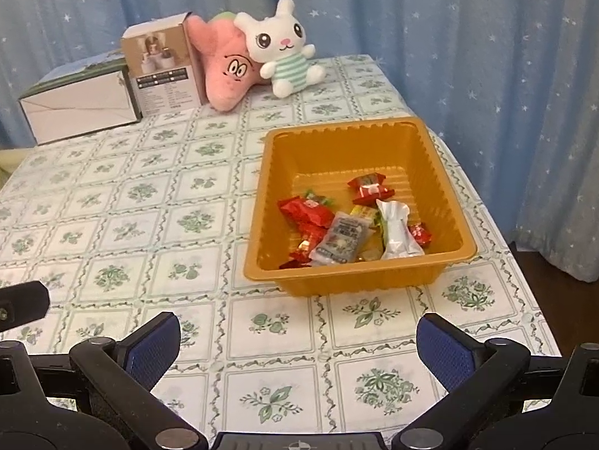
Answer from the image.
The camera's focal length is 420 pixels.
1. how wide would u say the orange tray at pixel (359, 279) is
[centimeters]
21.1 cm
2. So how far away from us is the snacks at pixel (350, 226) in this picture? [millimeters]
455 mm
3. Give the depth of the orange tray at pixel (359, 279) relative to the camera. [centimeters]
39.1 cm
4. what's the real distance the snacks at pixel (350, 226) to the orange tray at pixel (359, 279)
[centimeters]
8.1 cm
